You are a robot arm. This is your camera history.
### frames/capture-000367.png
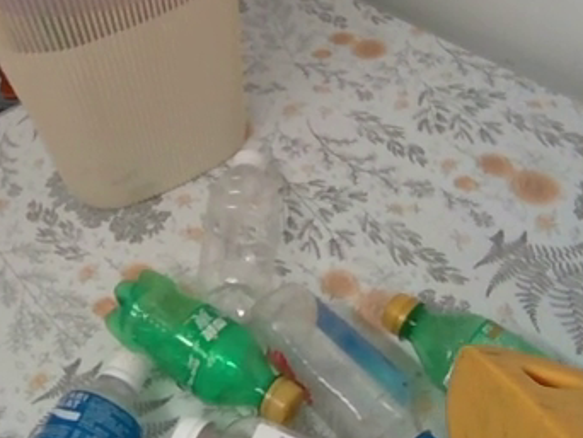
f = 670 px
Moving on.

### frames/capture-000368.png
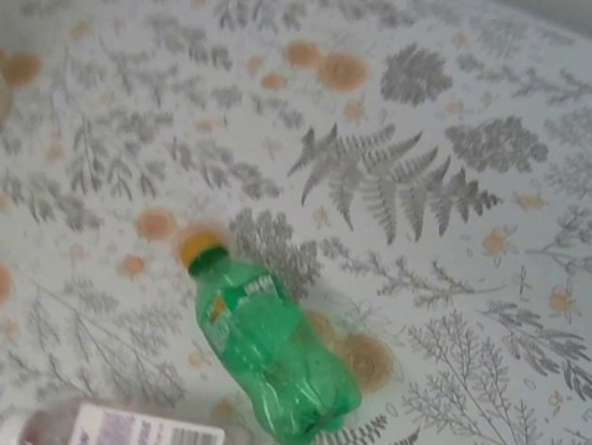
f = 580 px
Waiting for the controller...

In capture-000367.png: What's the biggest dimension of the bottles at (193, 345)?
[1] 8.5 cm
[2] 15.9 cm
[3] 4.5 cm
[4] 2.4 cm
2
